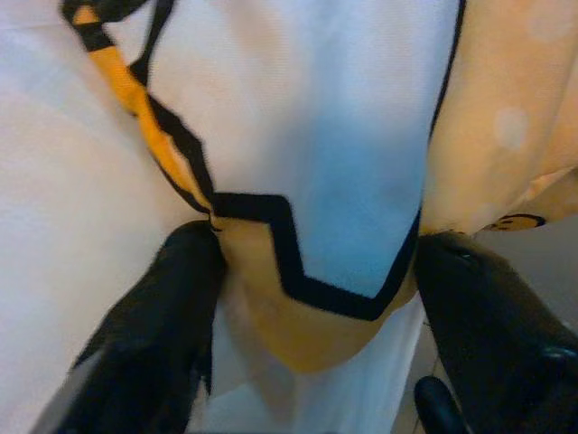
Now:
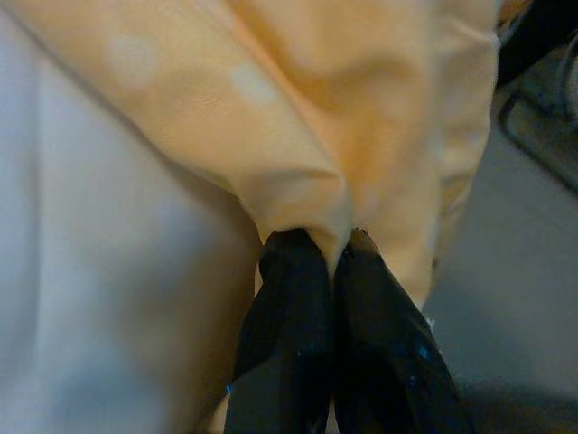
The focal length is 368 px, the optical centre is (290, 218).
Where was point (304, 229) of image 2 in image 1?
moved
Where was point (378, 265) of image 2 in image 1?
on the gripper
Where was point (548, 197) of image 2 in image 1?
out of view
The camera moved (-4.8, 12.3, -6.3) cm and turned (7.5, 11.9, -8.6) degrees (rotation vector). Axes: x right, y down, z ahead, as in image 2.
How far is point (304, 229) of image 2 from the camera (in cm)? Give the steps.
Match in image 1: it moved, so can't triangulate
Depth ≈ 7.3 cm
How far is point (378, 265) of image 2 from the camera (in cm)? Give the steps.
Match in image 1: it moves with the camera, so can't triangulate
Depth ≈ 6.9 cm
